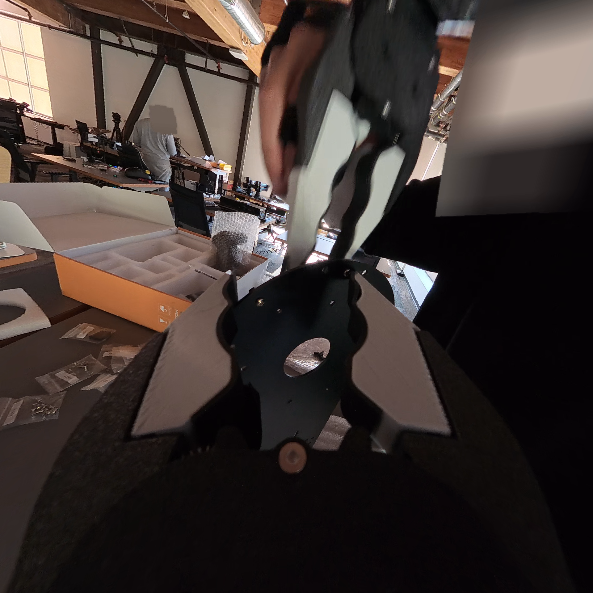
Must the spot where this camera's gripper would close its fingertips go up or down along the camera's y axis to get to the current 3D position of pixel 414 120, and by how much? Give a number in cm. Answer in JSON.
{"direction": "up", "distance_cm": 9.7}

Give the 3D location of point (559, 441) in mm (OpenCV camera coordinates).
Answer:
(192, 106, 182)

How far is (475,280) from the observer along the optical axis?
12.09 inches

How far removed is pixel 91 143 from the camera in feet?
15.423

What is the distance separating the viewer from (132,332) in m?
0.441

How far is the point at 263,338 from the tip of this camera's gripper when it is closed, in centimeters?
4.4

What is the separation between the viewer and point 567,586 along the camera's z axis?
4.0 cm

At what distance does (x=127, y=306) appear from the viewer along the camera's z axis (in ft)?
1.464

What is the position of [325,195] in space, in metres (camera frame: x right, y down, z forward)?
(0.018, -0.060, 0.148)

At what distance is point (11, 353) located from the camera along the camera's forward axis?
0.345 m

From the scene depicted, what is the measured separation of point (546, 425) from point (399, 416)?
0.222m

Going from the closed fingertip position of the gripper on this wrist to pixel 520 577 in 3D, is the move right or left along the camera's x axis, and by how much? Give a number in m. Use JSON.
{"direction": "right", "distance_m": 0.034}

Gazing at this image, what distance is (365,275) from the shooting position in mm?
160

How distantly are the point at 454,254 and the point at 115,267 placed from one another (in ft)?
1.961

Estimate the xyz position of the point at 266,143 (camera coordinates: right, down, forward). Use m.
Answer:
(-0.020, -0.101, 0.163)

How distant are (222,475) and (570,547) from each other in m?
0.258

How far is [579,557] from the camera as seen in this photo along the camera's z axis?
0.157 metres

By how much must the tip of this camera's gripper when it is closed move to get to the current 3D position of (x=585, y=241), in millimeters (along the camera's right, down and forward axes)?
(231, -30, 47)

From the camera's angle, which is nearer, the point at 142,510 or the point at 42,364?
the point at 142,510

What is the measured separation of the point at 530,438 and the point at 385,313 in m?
0.212

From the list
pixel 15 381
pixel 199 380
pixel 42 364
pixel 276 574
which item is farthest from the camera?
pixel 42 364

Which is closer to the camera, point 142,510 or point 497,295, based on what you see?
point 142,510

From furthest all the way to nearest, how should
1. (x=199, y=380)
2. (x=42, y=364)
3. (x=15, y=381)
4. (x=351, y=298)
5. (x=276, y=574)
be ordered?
(x=42, y=364), (x=15, y=381), (x=351, y=298), (x=199, y=380), (x=276, y=574)

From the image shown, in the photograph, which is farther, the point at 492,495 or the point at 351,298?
the point at 351,298

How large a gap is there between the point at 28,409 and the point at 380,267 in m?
4.998

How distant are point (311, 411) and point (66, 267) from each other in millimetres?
501

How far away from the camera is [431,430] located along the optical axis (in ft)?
0.199
